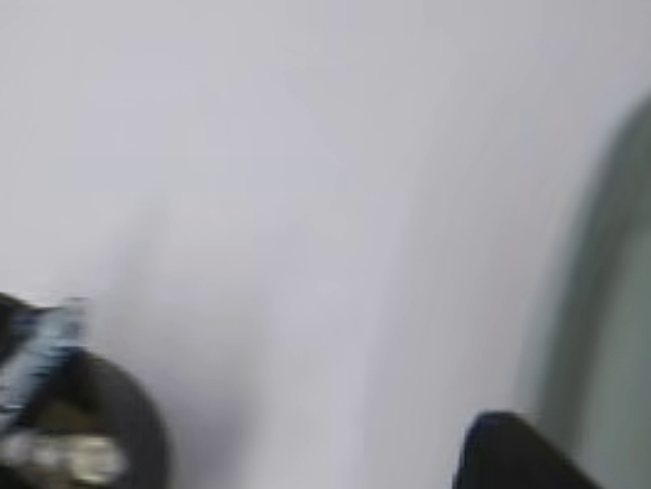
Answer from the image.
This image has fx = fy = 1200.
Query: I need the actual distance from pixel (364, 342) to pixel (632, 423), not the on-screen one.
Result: ~79 mm
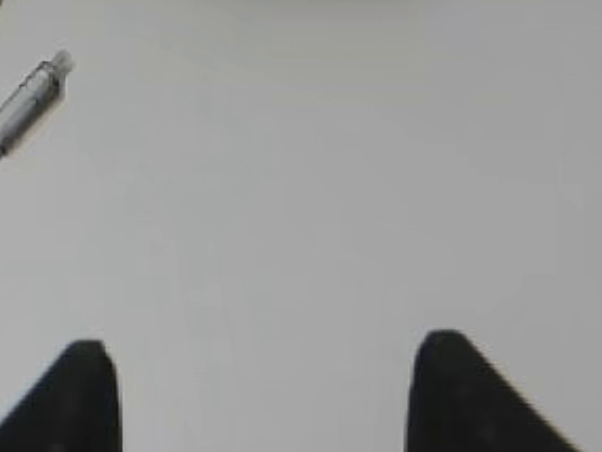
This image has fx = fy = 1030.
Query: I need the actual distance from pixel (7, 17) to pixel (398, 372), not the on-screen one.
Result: ~257 mm
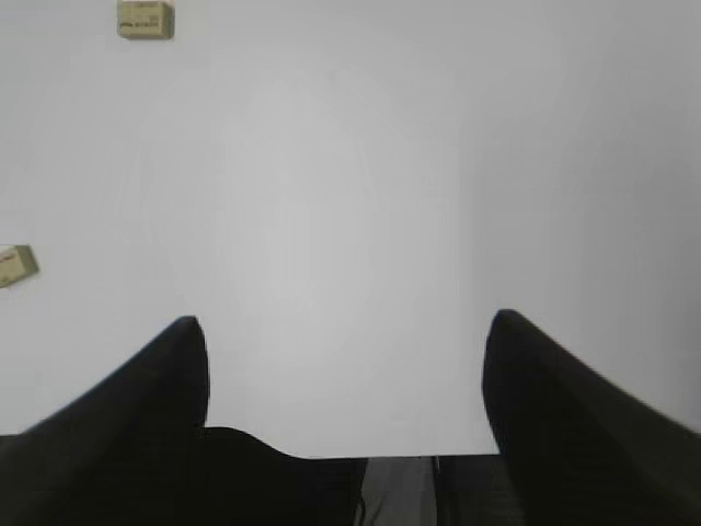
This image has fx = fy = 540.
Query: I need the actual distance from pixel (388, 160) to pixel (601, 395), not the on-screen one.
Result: ~267 mm
